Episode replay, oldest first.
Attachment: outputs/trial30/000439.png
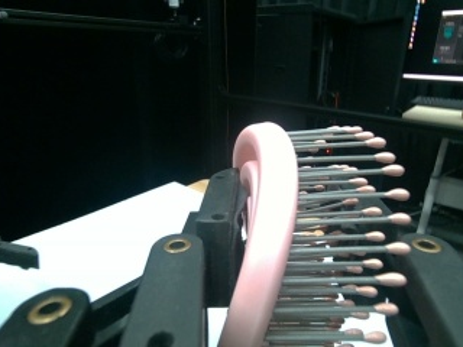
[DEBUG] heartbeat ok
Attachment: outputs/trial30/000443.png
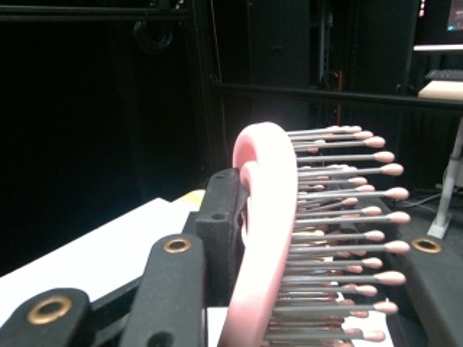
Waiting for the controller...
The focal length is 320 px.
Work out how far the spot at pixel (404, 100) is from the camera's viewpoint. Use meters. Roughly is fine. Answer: Approx. 0.9 metres
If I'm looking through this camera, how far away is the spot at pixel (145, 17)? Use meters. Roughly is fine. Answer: Approx. 1.2 metres
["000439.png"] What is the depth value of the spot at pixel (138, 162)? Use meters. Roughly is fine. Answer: Approx. 1.4 metres
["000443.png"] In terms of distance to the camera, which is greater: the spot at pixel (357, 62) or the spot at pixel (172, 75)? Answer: The spot at pixel (357, 62)
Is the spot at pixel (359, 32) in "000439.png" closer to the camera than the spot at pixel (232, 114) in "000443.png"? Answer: No
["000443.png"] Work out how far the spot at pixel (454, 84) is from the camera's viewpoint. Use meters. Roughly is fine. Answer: Approx. 1.1 metres
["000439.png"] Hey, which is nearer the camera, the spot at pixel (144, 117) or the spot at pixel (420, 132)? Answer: The spot at pixel (420, 132)
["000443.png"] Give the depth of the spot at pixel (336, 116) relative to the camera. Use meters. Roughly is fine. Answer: Approx. 1.9 metres
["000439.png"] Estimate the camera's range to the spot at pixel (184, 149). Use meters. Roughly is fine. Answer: Approx. 1.6 metres
